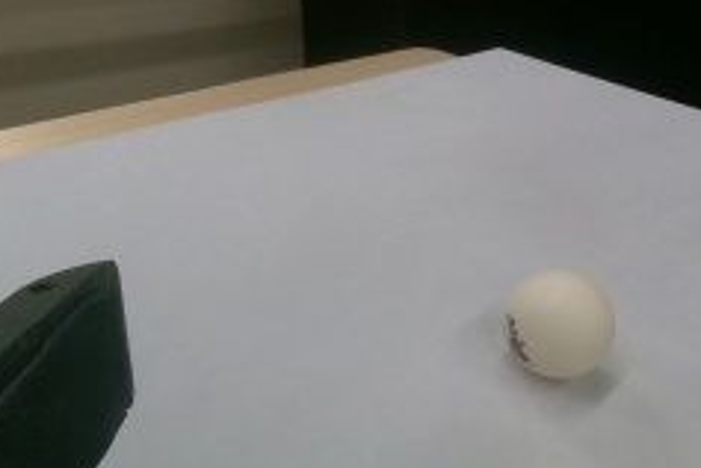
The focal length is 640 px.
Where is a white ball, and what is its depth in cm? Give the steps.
Location: (560, 321)
Endpoints: (507, 324), (613, 324)
Apparent size = 613 - 507 = 106 px
Real size ≈ 3.7 cm
Distance = focal length × real size / apparent size = 640 × 3.7 / 106 = 22.3 cm
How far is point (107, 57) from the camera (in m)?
1.532
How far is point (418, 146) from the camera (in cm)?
42.2
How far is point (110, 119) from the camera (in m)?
0.486
